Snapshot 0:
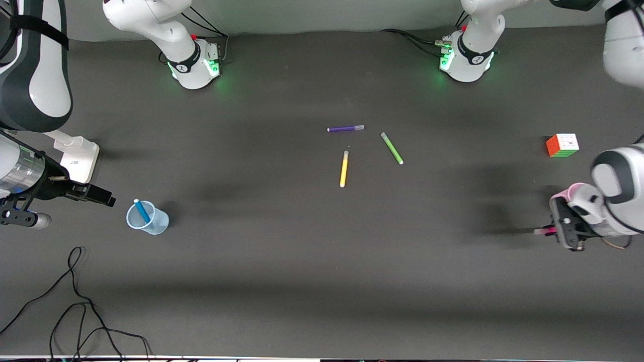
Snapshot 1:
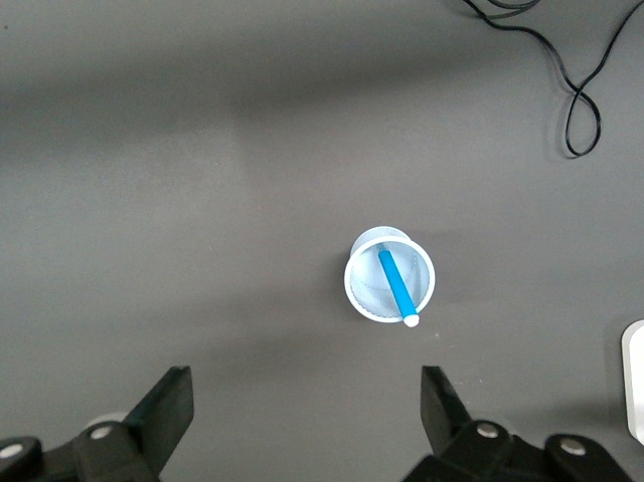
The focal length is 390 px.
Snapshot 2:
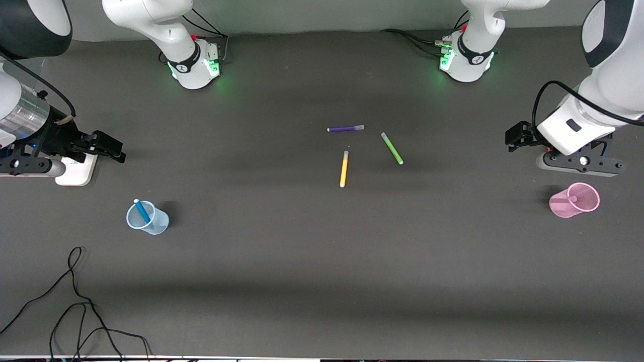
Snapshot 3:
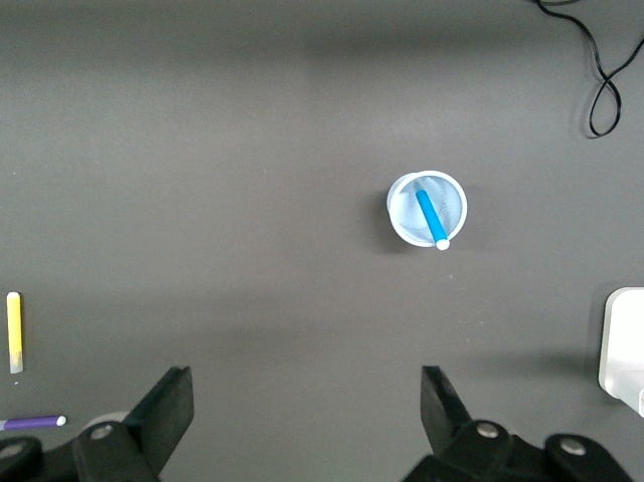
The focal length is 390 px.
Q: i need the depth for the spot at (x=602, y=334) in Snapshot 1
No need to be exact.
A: 48 centimeters
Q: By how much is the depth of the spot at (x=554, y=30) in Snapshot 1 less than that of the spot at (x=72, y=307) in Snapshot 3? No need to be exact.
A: 17 centimeters
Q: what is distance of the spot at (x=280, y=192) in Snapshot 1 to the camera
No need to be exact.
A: 48 centimeters
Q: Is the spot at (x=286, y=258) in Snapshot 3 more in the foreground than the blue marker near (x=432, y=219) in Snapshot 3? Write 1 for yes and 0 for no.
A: 0
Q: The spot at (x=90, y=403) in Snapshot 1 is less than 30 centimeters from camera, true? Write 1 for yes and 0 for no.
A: 0
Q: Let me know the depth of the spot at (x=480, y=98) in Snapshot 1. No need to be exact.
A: 45 centimeters
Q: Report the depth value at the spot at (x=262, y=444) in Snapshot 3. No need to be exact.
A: 63 centimeters
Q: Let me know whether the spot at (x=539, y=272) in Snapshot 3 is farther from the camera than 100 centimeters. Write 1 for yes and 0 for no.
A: 0
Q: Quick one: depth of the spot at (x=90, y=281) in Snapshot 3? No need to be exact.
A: 59 centimeters
